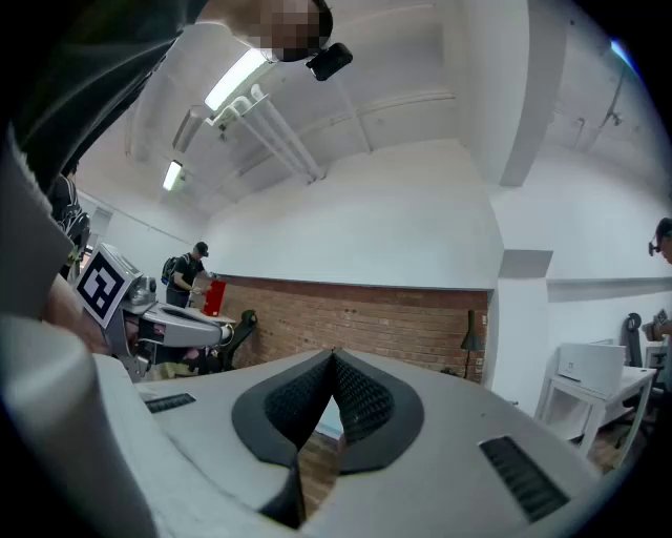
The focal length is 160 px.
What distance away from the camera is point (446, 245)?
1.043m

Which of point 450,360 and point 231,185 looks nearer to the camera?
point 450,360

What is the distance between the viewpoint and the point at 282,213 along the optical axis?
2016 millimetres

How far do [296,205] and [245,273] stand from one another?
3.819 feet

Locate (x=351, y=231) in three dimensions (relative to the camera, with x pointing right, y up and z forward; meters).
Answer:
(0.137, 0.354, 1.449)

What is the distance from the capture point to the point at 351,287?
143.7 cm

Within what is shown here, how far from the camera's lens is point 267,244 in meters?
1.970

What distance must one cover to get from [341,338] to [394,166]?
5.891 ft

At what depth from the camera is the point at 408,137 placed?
4.597 ft

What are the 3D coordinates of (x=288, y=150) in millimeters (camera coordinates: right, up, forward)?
(-560, 1385, 1557)

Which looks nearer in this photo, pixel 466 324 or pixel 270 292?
pixel 466 324

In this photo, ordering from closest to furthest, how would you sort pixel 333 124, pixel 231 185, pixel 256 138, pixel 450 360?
pixel 450 360, pixel 333 124, pixel 256 138, pixel 231 185

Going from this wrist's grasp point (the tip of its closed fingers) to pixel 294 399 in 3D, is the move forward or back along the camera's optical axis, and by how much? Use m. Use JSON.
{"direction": "back", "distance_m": 0.041}

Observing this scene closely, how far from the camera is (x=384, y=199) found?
139.2cm

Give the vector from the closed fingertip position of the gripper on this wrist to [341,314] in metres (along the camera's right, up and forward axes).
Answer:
(0.055, -0.352, 1.297)

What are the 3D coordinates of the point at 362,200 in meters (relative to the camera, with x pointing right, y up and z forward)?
(0.262, 0.694, 1.497)

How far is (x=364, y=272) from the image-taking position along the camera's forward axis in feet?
4.183

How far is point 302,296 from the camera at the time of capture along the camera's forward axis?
1650 millimetres

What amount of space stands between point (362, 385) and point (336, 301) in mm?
1410

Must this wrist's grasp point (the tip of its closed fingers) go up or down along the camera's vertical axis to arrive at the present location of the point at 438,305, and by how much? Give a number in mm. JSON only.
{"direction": "down", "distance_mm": 217}

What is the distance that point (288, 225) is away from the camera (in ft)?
6.201

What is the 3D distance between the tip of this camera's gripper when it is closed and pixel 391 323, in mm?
1237

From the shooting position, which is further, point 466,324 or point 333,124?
point 333,124

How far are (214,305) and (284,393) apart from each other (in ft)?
8.469

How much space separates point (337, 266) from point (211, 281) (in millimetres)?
1975

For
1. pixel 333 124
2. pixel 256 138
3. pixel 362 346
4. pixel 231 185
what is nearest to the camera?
pixel 362 346

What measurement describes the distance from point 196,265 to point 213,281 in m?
0.408
